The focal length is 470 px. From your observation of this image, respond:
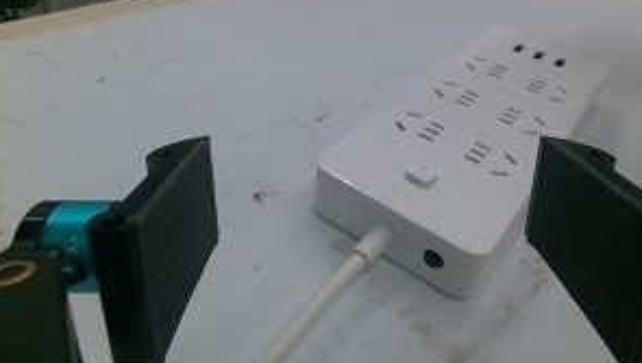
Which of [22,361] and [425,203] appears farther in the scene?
[425,203]

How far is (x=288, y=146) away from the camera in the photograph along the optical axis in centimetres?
26.8

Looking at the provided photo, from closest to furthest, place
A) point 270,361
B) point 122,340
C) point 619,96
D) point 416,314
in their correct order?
point 122,340 → point 270,361 → point 416,314 → point 619,96

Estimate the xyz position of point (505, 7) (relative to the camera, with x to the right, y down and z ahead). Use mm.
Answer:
(188, -177, 465)

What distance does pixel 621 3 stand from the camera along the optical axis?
502 millimetres

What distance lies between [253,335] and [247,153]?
0.111m

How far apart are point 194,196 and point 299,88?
0.768 ft

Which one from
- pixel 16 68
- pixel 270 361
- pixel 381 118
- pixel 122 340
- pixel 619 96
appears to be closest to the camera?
pixel 122 340

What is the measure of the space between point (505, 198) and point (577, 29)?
327mm

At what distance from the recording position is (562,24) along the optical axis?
1.444ft

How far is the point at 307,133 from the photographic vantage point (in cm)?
27.8

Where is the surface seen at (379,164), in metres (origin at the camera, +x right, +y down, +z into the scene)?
(0.027, -0.008, 0.212)

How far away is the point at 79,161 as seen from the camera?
24.9 centimetres

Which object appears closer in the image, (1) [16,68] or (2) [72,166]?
(2) [72,166]

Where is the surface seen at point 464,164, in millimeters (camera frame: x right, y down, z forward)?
(66, -8, 216)

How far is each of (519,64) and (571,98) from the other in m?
0.043

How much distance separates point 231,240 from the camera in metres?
0.215

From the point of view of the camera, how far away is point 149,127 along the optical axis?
0.902 ft

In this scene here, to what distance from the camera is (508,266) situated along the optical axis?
209 mm

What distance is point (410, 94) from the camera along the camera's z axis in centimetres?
26.1

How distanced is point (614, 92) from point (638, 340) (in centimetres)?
33.1

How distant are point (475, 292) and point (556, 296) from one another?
0.116 feet

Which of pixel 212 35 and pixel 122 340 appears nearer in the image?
pixel 122 340
